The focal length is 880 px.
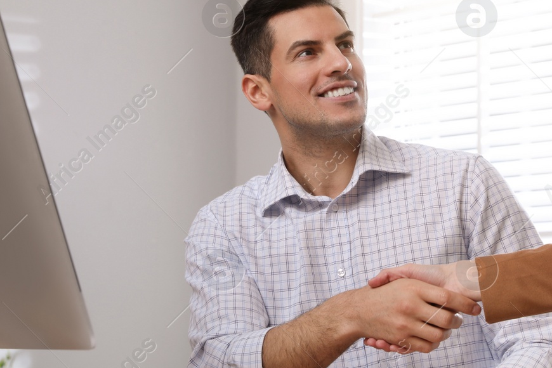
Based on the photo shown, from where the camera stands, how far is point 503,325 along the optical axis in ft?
5.93

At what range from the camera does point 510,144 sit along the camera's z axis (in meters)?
3.14

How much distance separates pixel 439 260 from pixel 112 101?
5.87 feet

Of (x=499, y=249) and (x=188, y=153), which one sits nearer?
(x=499, y=249)

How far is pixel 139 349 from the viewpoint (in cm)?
338

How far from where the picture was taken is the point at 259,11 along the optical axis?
2.35 metres

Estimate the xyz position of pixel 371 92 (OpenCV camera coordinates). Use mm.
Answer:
(387, -370, 3551)

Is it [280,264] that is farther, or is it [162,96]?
[162,96]

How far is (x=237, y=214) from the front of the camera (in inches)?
81.9

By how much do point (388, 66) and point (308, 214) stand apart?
1638mm

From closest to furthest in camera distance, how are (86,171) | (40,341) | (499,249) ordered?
(40,341) → (499,249) → (86,171)

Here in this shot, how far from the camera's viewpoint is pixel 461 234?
194cm

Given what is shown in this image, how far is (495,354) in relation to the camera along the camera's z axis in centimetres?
185

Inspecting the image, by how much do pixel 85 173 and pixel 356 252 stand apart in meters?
1.53

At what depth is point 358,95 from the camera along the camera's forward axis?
2.15 meters

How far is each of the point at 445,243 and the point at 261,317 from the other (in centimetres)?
43

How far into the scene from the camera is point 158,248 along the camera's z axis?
11.5 feet

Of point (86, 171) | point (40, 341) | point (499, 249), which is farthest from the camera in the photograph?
point (86, 171)

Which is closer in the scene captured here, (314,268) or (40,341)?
(40,341)

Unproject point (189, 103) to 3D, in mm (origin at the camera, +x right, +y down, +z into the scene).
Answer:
(-354, -331, 3657)

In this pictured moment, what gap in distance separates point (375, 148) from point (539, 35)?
1334mm

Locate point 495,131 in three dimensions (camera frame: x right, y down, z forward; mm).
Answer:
(808, -191, 3184)

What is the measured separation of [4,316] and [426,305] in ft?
2.28
